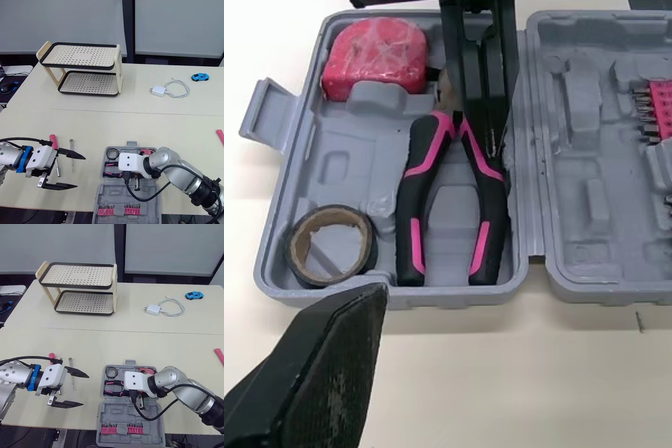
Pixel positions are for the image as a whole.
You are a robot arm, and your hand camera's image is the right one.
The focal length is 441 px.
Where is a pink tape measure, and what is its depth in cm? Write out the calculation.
Position in the image: (377, 48)
Opposite edges: (326, 63), (428, 52)
Size in pixels = sqrt((428 - 326)**2 + (63 - 52)**2) = 103 px
Real size ~ 6.0 cm
Depth = focal length * real size / size in pixels = 441 * 6.0 / 103 = 25.7 cm
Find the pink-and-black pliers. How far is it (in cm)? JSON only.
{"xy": [494, 205], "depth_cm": 20.9}
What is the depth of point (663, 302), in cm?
19.9
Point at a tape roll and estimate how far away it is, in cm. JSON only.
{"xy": [335, 241], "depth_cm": 20.9}
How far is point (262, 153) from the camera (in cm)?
24.9
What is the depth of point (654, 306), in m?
0.205
